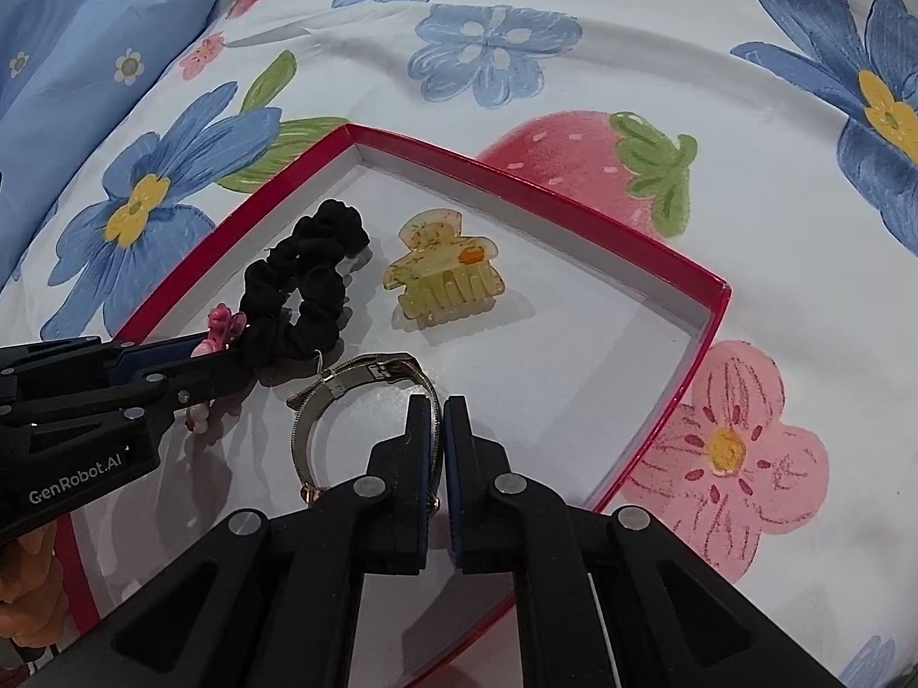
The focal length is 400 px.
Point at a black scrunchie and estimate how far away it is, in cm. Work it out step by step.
Location: (303, 262)
Edge pixels: (272, 365), (325, 201)
Apparent size = sqrt((325 - 272)**2 + (365 - 201)**2) = 172 px
Actual size ~ 7.3 cm
Depth = focal length * actual size / apparent size = 400 * 7.3 / 172 = 17.0 cm
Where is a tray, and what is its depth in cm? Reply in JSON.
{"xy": [578, 362], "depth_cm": 13.0}
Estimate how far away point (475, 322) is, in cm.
15.0
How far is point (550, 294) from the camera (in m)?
0.15
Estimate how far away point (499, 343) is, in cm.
14.3
